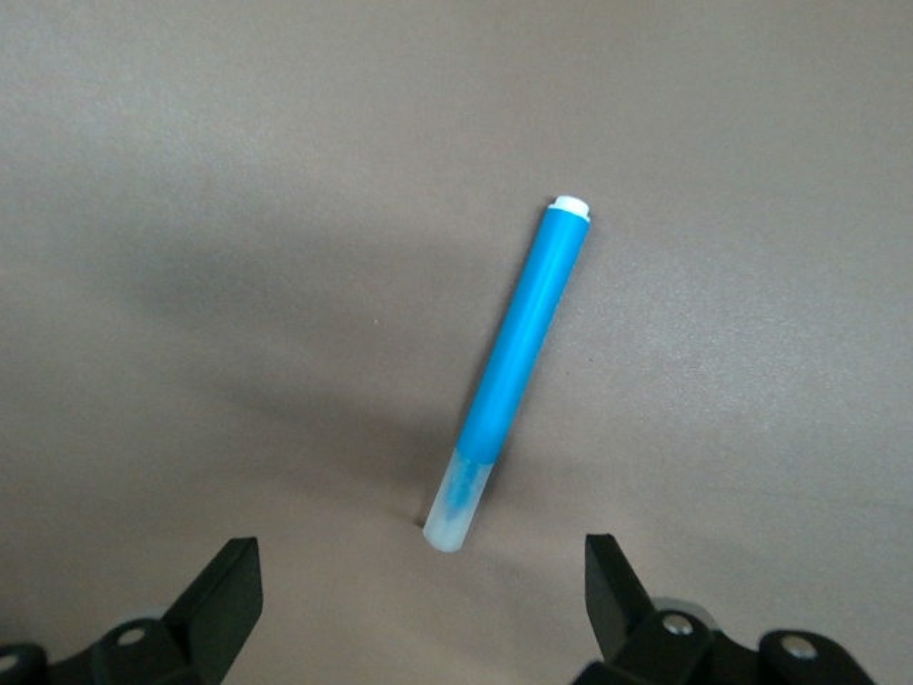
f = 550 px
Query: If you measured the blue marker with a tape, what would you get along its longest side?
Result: 13.3 cm or so.
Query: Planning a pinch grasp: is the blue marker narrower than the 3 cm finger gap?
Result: yep
